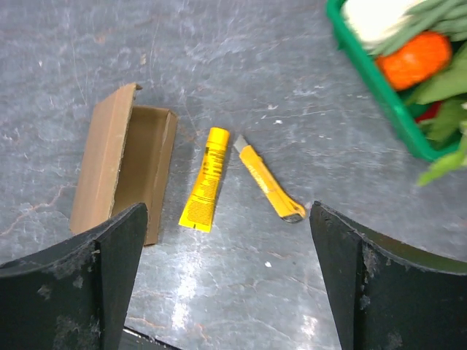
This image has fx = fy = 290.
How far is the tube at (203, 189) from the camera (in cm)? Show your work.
True span: about 14.9 cm
Edge pixels: (194, 228), (220, 127)
Apparent span = sqrt((220 - 194)^2 + (228 - 127)^2) = 104 px
Depth = focal length * true span / apparent span = 290 * 14.9 / 104 = 41.5 cm
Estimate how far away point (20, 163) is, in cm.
49.9
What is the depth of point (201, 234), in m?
0.417
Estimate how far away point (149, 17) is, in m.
0.486
